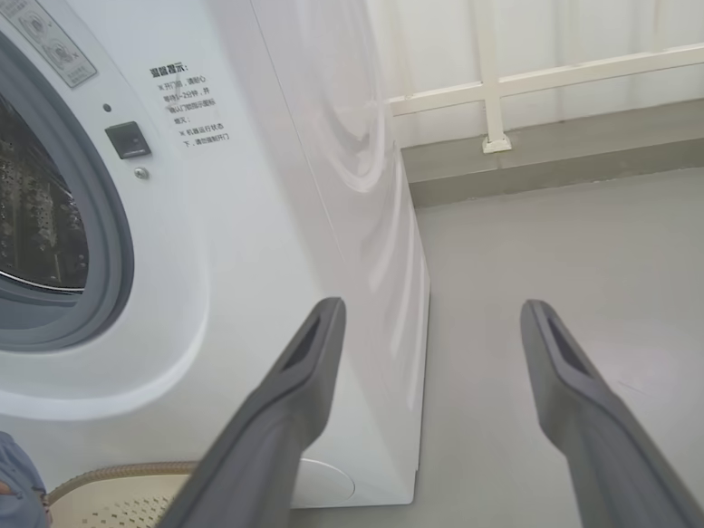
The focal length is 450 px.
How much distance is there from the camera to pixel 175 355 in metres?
0.417

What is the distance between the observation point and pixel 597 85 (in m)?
1.137

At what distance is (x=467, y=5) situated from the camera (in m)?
1.033

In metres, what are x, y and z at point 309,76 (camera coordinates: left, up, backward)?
(0.032, 0.144, -0.352)

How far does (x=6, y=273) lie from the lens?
52.6cm

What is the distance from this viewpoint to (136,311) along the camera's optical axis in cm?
40.5

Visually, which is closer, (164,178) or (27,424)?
(164,178)

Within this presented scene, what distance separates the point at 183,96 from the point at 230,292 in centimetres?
13.8

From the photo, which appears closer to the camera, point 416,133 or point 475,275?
point 475,275

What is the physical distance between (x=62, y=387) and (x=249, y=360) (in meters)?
0.233

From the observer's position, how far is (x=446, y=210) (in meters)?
1.108

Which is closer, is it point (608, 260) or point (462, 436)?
point (462, 436)

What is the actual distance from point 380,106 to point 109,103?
1.212 ft

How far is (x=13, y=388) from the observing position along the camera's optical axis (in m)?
0.500

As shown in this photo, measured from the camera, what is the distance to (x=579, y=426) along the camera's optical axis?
72mm

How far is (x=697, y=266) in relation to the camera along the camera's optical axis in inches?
26.71

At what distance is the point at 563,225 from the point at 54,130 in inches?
34.04

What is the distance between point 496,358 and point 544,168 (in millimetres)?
582

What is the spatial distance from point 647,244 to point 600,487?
2.876 ft

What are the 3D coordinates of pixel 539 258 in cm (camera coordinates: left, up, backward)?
(-36.3, 1.1, -82.8)

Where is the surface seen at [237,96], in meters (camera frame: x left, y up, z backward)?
(0.063, 0.094, -0.262)

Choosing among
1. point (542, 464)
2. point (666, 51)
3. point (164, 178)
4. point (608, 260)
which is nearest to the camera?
point (164, 178)

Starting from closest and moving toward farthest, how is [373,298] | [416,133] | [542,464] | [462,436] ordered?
1. [373,298]
2. [542,464]
3. [462,436]
4. [416,133]
